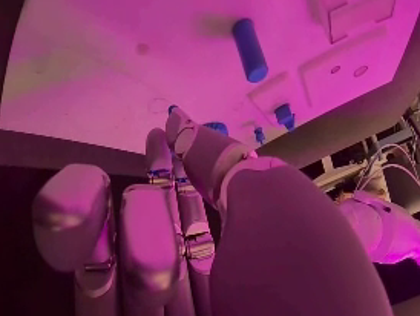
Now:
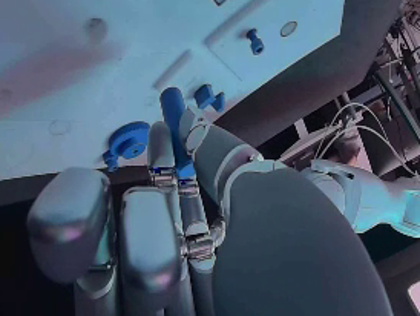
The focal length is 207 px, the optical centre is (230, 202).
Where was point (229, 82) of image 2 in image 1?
[302, 105]
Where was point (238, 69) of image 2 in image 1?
[312, 96]
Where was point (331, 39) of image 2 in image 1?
[385, 83]
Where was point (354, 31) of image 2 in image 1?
[401, 80]
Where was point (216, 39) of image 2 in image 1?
[310, 67]
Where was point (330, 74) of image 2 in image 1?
[373, 114]
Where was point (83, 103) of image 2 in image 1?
[189, 90]
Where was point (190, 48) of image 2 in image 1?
[288, 70]
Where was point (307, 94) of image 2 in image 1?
[350, 129]
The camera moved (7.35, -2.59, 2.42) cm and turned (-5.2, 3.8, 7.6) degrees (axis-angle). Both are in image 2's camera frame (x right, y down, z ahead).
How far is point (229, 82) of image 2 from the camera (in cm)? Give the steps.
In image 1: (302, 105)
Lens distortion: too large to triangulate
Depth ≈ 26.2 cm
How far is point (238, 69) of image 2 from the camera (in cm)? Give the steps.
In image 1: (312, 96)
Lens distortion: too large to triangulate
Depth ≈ 24.2 cm
